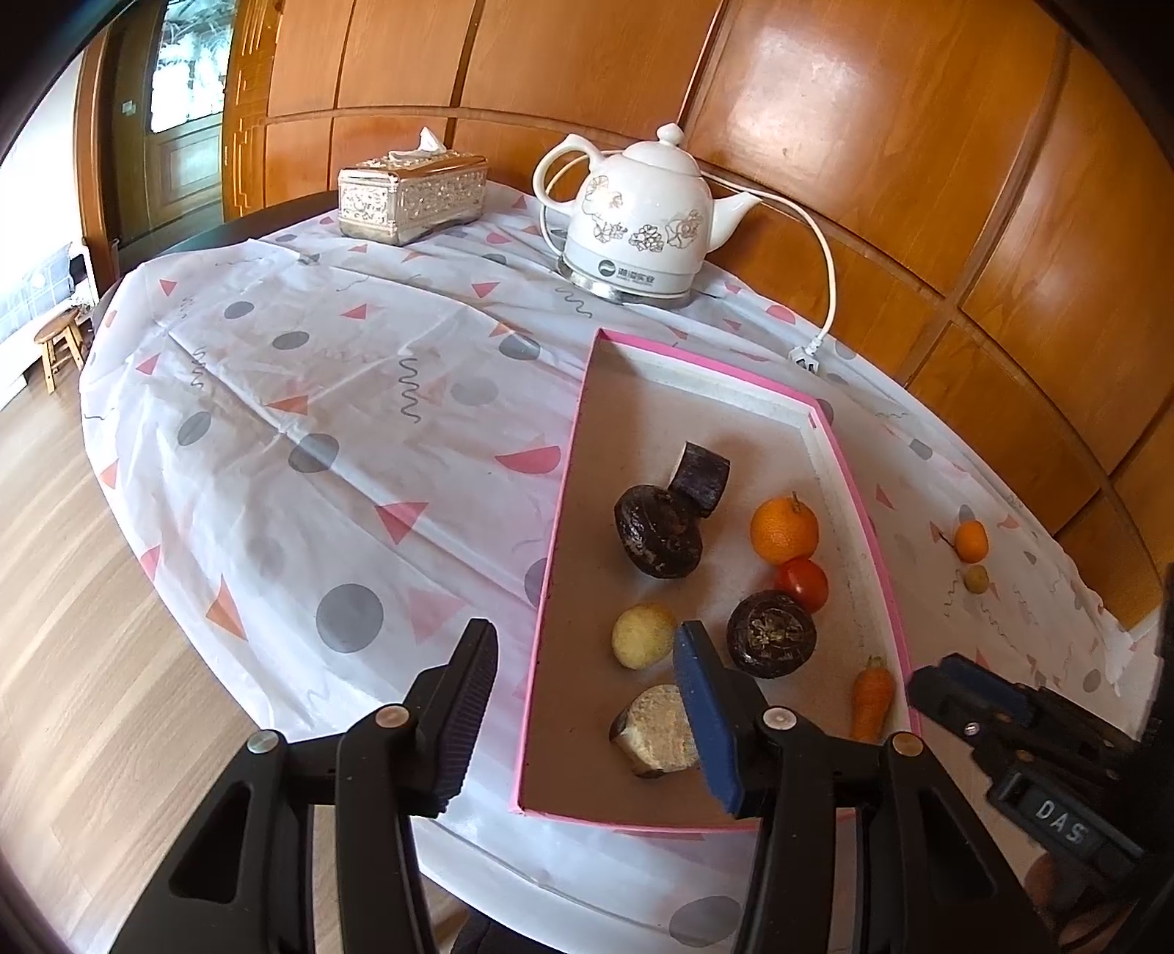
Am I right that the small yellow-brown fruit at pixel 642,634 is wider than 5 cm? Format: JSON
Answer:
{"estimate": false}
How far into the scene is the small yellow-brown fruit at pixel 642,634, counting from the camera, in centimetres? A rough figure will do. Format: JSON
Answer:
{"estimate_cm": 17}
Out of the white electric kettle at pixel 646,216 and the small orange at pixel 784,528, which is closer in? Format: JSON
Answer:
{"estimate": "small orange"}
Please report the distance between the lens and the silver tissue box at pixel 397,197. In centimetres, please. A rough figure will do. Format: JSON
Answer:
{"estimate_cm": 37}
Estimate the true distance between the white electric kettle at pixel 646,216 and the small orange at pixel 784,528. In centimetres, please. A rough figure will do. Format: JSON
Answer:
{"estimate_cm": 31}
